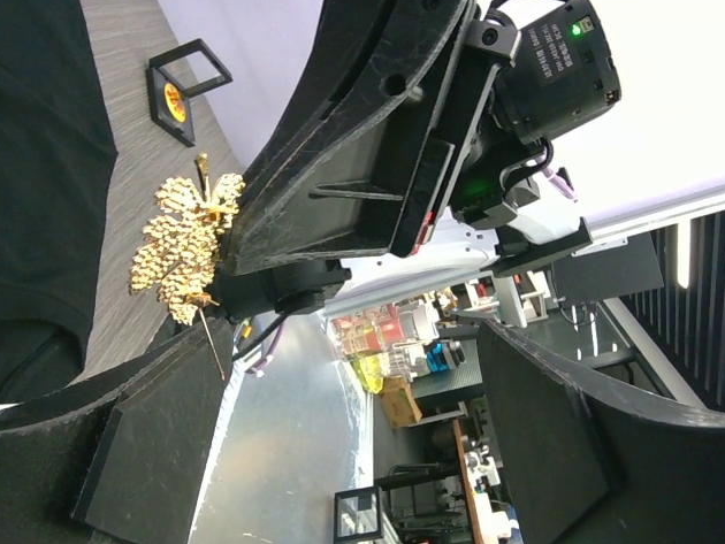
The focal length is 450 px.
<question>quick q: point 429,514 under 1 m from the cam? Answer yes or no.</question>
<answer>No</answer>
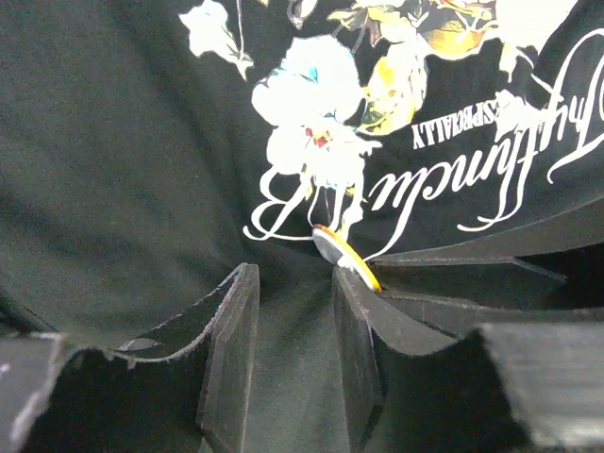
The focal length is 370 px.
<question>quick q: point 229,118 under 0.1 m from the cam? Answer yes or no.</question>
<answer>No</answer>
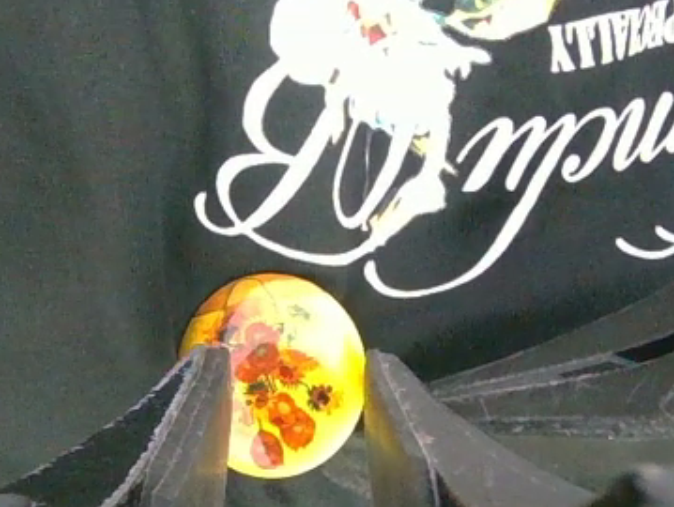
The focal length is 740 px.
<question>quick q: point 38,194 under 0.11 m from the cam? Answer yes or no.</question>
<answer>No</answer>
